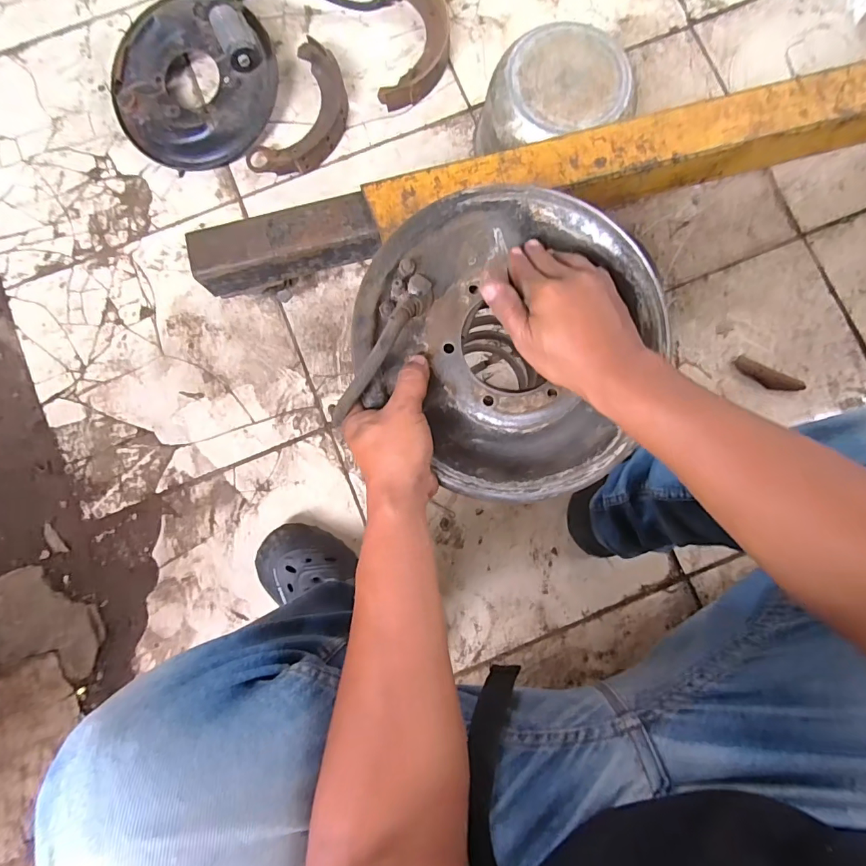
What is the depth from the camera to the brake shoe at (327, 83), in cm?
74.1
